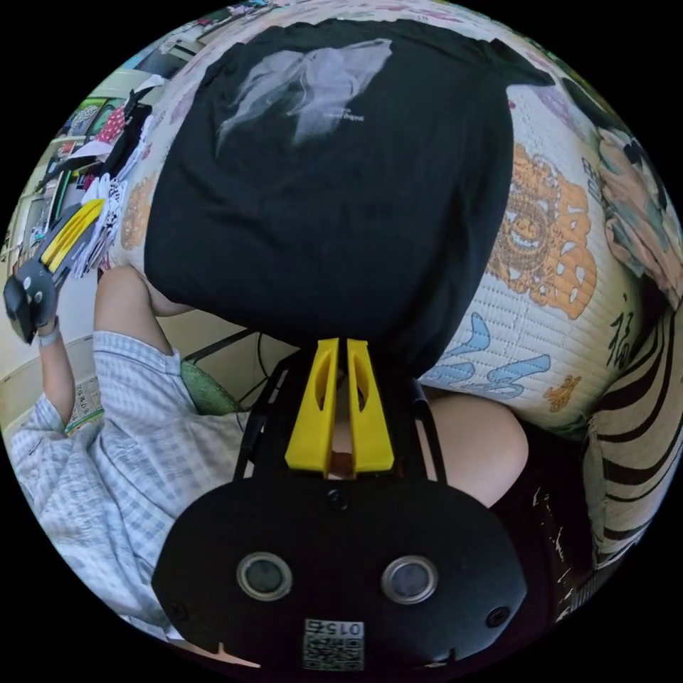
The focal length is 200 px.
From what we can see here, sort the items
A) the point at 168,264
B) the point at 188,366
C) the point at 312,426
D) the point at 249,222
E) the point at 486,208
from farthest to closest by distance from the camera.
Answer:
the point at 188,366, the point at 168,264, the point at 249,222, the point at 486,208, the point at 312,426

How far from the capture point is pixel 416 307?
160mm

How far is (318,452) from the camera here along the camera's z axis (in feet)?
0.199

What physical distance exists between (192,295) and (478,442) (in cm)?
40.4

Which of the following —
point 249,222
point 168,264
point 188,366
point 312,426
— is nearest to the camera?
point 312,426

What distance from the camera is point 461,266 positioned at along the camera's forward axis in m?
0.134

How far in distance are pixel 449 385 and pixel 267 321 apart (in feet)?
0.728

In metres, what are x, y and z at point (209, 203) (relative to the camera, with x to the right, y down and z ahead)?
(-0.164, -0.179, 0.178)

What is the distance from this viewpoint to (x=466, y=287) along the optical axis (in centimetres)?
13.8

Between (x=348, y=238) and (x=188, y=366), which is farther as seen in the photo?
(x=188, y=366)

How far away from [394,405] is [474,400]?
17.7 centimetres

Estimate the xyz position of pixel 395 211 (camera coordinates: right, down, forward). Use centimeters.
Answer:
(4.5, -11.2, 14.0)

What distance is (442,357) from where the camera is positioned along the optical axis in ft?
0.565

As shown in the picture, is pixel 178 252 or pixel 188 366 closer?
pixel 178 252

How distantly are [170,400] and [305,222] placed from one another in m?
0.320

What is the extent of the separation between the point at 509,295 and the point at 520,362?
6.6 centimetres

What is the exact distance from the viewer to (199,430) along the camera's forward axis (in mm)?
217

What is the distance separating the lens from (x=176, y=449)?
181 mm

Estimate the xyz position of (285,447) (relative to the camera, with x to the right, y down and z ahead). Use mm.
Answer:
(-19, 35, 63)

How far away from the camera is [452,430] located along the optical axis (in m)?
0.171

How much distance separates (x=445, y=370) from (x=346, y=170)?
20.9 centimetres

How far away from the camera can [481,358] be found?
15.9 centimetres
